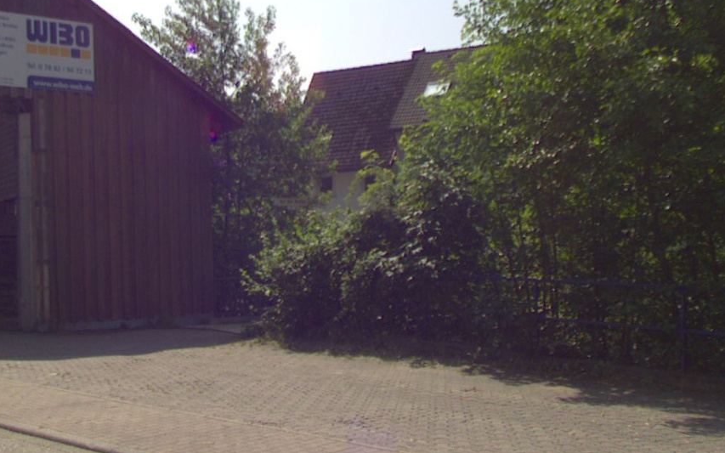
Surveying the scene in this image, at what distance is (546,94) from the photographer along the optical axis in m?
10.5

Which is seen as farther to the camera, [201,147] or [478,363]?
[201,147]

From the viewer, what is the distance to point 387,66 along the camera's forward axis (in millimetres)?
45773

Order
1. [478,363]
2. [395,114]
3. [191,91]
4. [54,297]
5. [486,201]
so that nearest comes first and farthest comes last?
[478,363] → [486,201] → [54,297] → [191,91] → [395,114]

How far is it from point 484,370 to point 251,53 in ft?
42.8

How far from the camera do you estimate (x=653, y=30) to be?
33.6 ft

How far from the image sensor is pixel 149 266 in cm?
1856

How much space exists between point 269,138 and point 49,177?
18.8 ft

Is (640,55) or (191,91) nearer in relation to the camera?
(640,55)

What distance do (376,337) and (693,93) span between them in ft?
20.9

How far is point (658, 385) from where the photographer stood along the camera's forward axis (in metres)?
10.4

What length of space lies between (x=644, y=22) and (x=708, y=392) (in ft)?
13.2

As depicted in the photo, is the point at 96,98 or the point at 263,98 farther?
the point at 263,98

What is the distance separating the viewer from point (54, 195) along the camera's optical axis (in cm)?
1712

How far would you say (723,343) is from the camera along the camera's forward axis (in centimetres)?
1052

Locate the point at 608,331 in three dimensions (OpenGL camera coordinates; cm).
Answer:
(325, -138, -1206)

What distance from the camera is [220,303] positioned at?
68.7ft

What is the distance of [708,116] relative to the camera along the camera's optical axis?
1011 centimetres

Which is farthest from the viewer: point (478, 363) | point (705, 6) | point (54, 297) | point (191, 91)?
point (191, 91)

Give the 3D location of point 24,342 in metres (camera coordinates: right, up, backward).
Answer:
(-6.33, -2.11, -15.16)

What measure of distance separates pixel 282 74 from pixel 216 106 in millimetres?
1810

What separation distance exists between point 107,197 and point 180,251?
7.24 ft

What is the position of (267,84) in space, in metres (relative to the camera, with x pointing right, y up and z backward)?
(-2.30, 3.31, -20.27)
